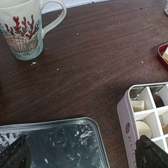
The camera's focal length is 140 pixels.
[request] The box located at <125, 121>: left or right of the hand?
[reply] Right, as far as I can tell.
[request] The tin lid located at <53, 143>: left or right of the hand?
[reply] Left, as far as I can tell.
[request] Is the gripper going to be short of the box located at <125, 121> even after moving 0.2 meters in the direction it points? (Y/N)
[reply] N
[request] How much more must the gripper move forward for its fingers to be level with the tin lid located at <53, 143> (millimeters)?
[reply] 75 millimeters ahead.
